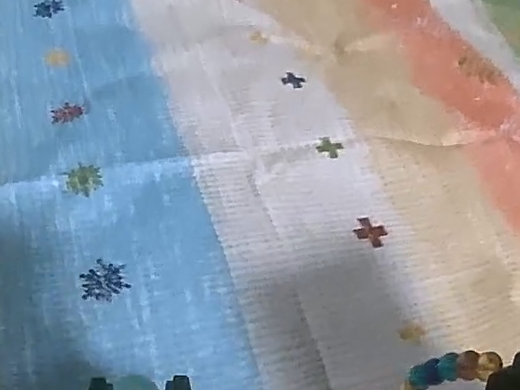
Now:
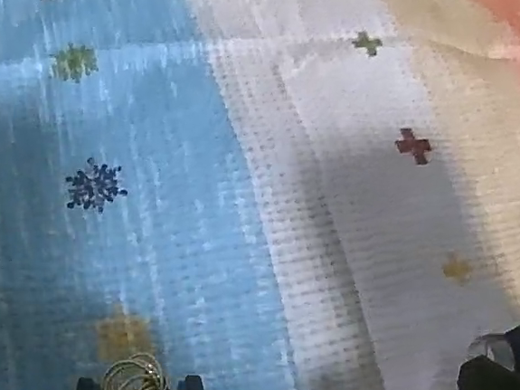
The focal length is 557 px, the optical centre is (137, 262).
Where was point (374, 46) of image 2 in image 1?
[336, 149]
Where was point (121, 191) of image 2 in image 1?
[125, 285]
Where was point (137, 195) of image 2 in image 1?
[138, 288]
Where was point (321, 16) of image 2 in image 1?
[290, 127]
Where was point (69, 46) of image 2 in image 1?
[78, 165]
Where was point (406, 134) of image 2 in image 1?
[364, 222]
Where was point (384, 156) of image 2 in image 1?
[345, 243]
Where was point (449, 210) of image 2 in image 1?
[404, 284]
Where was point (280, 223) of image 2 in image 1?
[256, 306]
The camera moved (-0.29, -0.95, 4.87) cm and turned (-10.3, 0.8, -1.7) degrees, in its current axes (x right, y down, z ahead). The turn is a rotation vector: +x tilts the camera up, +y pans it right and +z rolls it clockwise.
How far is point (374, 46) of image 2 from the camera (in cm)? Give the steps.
Same point in image 1: (336, 149)
Lens distortion: too large to triangulate
Depth by eye ≈ 24.7 cm
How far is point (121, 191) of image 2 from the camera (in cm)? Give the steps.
Same point in image 1: (125, 285)
Lens distortion: small
Without the rotation = (125, 285) rotated by (10.3, -0.8, 1.7) degrees = (118, 184)
Disparity in y = 184 - 191 = -7 px, too small to triangulate
Depth by eye ≈ 20.8 cm
